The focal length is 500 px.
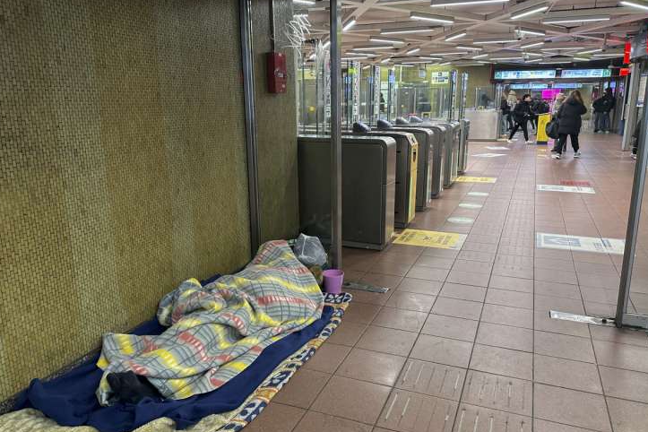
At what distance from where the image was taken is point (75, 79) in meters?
2.26

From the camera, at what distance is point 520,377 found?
2.36 meters

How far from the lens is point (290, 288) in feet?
9.95

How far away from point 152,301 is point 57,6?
156 centimetres

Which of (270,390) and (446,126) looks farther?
(446,126)

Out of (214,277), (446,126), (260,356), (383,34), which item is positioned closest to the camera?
(260,356)

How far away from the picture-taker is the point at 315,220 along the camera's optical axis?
4.44 meters

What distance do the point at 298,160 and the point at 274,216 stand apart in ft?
2.02

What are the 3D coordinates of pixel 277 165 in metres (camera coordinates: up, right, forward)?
(0.41, -0.38, 4.04)

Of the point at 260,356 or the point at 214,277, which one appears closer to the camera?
the point at 260,356

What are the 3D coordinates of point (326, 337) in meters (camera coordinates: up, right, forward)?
(-0.68, 0.02, 2.77)

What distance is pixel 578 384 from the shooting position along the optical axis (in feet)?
7.51

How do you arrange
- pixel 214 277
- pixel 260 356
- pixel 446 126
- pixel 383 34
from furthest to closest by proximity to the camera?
pixel 383 34, pixel 446 126, pixel 214 277, pixel 260 356

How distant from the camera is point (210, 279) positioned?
3309 millimetres

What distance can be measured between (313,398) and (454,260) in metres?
2.24

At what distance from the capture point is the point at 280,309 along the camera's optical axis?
9.33 feet

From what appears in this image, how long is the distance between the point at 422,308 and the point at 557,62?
75.8 ft

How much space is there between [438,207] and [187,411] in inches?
181

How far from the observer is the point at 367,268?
392cm

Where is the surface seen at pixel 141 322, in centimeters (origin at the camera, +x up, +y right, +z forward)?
(-59, -101, 276)

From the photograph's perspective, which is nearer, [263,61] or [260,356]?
[260,356]

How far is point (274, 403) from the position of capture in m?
2.18

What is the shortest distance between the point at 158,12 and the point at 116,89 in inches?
22.5
